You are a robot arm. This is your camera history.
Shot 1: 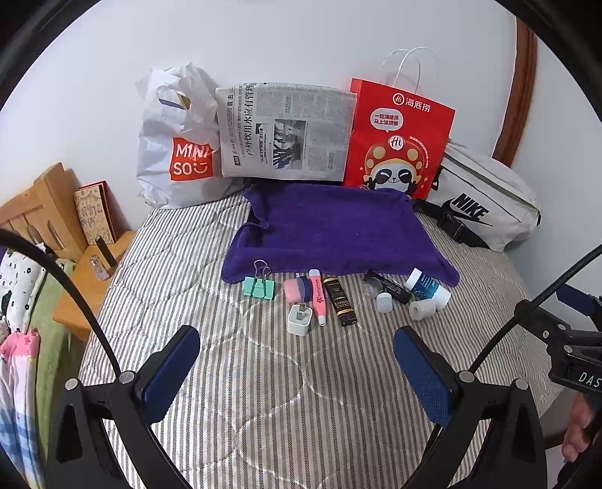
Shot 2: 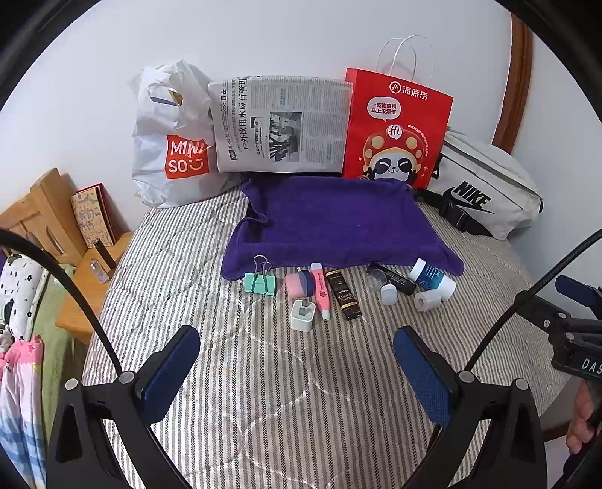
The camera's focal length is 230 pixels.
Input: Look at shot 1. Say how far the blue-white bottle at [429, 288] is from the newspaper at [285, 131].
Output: 377mm.
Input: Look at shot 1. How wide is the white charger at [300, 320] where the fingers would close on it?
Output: 27mm.
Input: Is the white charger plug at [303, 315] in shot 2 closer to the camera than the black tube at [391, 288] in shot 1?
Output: Yes.
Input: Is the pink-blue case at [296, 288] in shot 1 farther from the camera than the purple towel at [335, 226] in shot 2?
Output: No.
